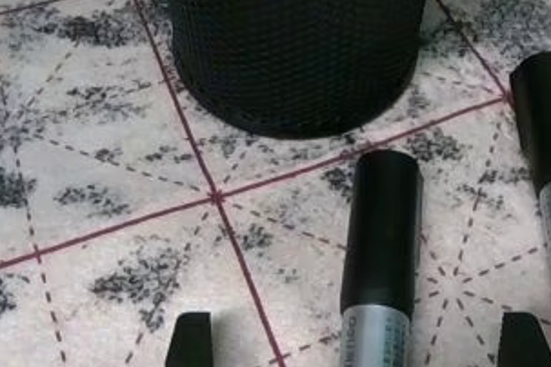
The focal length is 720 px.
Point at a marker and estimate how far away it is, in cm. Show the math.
Position in the image: (377, 291)
Edge pixels: (343, 313), (410, 318)
Span in pixels = √((410 - 343)² + (318 - 313)²) = 67 px
Real span ≈ 1.6 cm
Depth = focal length × real span / span in pixels = 720 × 1.6 / 67 = 17.2 cm
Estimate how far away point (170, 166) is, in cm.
21.3
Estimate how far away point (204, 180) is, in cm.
21.1
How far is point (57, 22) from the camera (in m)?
0.246
